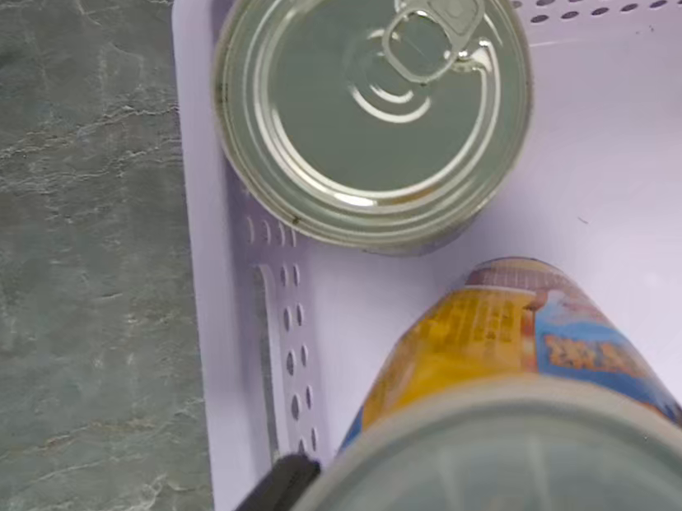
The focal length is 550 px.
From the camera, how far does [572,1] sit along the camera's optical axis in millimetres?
215

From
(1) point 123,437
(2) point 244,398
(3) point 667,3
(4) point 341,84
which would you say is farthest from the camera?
(1) point 123,437

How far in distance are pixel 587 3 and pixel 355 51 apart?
13.5 cm

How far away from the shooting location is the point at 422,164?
0.145 m

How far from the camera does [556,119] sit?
24.6 centimetres

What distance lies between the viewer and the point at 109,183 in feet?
0.922

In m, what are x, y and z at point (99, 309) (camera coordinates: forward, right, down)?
(0.280, -0.096, 0.018)

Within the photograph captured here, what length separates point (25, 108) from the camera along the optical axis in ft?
0.944

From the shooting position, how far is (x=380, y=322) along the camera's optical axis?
0.258 metres

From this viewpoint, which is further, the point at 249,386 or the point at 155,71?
the point at 155,71

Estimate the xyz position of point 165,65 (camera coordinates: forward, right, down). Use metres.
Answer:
(0.279, -0.077, -0.084)

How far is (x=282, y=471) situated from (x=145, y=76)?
22.2 centimetres

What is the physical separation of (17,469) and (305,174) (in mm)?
199

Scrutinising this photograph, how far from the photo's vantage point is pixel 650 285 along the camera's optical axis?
0.780ft

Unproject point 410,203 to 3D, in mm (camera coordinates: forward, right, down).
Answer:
(146, 19, -13)

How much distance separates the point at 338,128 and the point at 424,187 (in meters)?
0.027

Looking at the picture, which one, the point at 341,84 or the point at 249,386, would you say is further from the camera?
the point at 249,386

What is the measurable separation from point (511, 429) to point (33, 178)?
0.889 ft

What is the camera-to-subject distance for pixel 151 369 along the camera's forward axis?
0.276 metres

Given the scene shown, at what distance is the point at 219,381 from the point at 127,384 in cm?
10.4

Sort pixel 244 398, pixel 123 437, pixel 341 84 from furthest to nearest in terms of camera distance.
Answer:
pixel 123 437 > pixel 244 398 > pixel 341 84

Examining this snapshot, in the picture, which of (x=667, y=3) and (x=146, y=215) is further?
(x=146, y=215)

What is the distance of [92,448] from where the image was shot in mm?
278
